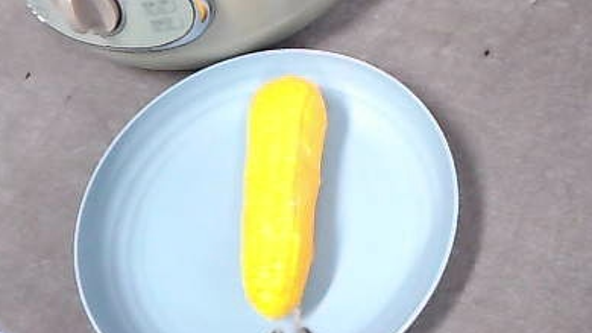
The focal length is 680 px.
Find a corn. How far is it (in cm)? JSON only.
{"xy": [286, 117], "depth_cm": 35.5}
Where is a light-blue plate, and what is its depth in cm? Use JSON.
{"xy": [157, 233], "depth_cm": 38.3}
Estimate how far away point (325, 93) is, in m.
0.39
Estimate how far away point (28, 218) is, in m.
0.42
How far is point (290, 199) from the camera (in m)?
0.34
